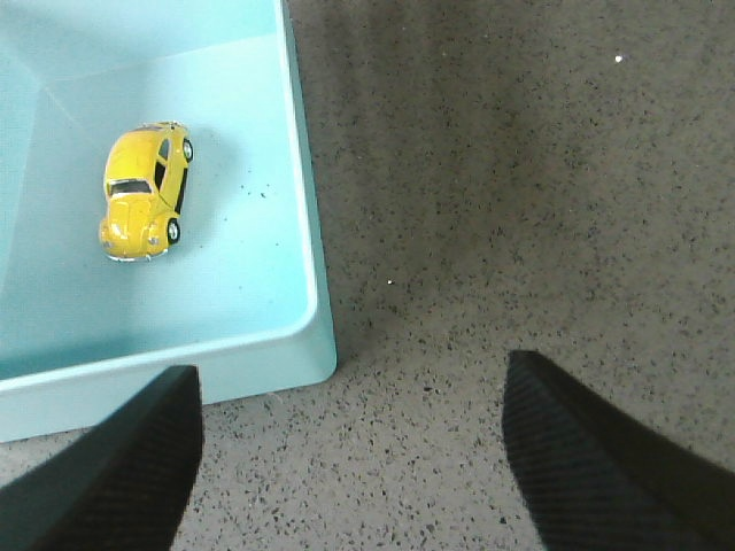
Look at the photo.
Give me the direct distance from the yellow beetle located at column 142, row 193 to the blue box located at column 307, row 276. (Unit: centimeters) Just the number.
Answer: 17.9
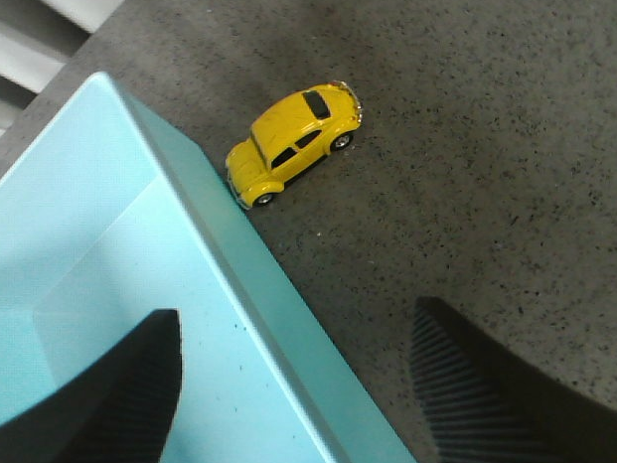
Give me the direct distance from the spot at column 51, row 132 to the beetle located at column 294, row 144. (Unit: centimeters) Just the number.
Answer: 16.5
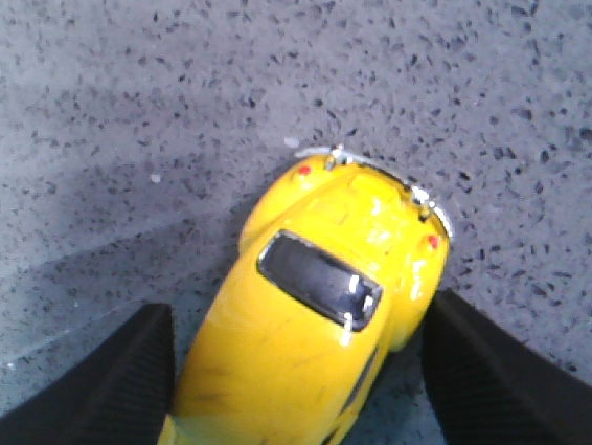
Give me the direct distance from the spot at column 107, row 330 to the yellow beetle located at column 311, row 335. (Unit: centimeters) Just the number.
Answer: 10.8
